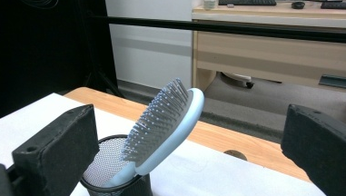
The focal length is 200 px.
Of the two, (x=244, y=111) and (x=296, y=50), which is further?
(x=244, y=111)

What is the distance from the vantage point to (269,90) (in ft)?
5.977

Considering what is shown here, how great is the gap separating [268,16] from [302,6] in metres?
0.247

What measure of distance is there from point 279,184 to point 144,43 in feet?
4.723

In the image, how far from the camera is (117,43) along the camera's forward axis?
169.9 centimetres

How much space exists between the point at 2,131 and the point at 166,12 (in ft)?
3.811

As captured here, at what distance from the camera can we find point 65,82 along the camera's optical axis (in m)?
1.486

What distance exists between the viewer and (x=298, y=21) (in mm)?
1019

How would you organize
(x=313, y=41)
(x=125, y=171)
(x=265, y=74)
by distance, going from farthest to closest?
1. (x=265, y=74)
2. (x=313, y=41)
3. (x=125, y=171)

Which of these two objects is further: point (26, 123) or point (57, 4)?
point (57, 4)

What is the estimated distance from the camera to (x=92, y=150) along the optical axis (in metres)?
0.089

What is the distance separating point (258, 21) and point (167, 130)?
1.132 metres

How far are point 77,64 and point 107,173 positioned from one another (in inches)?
57.54

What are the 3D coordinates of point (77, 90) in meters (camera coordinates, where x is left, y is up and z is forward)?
(0.320, 0.026, 0.657)

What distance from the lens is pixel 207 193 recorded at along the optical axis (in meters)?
0.308

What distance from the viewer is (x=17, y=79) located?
1.231 meters

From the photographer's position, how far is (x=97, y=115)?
497mm

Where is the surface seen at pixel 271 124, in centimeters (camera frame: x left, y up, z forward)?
(-70.2, -19.0, 140.1)

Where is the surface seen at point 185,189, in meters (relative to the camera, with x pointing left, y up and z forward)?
(-0.020, -0.147, 0.316)

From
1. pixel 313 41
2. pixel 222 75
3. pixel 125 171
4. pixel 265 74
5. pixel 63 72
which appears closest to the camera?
pixel 125 171

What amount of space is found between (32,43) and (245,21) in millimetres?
1330

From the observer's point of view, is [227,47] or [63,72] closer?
[227,47]

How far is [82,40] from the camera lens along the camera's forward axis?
1427 mm
